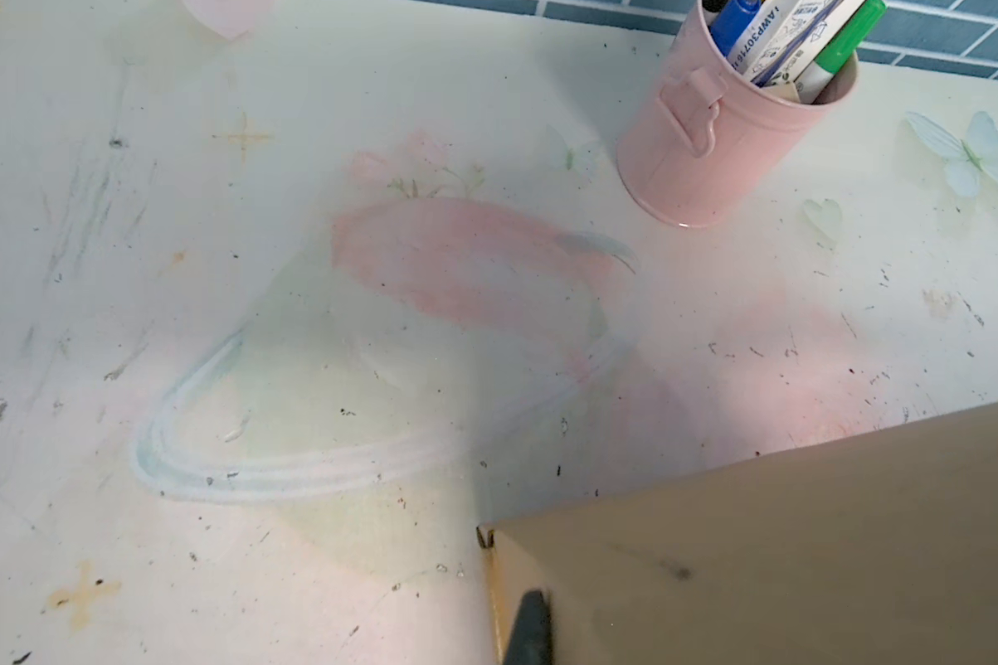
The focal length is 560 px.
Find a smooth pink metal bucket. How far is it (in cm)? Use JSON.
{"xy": [714, 132], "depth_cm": 30.3}
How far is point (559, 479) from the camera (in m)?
0.296
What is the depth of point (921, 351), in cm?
39.5
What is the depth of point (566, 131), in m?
0.387
